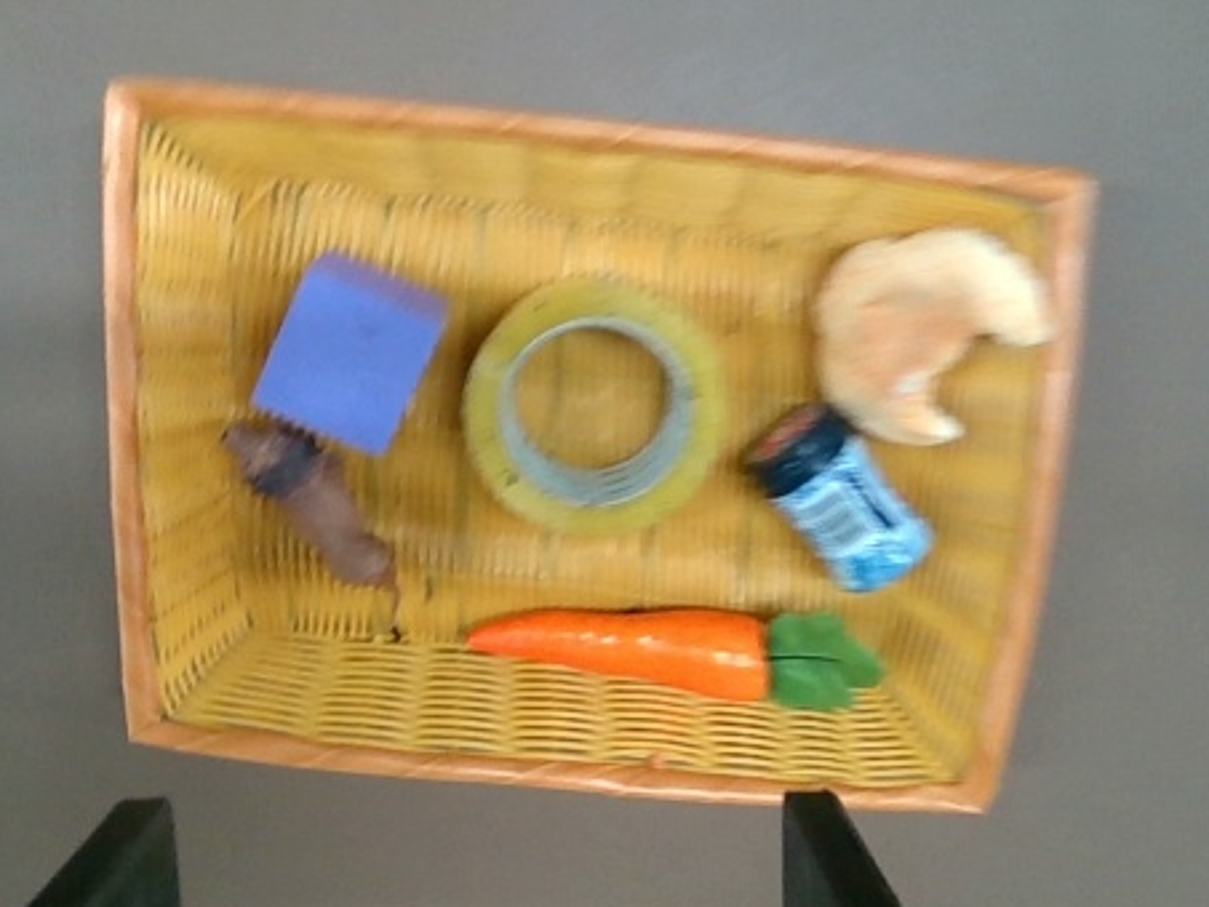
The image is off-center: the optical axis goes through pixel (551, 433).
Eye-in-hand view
Operator: pos of the yellow tape relative to cam, x right, y down, z forward, in cm
Robot: [3.0, 2.8, 45.8]
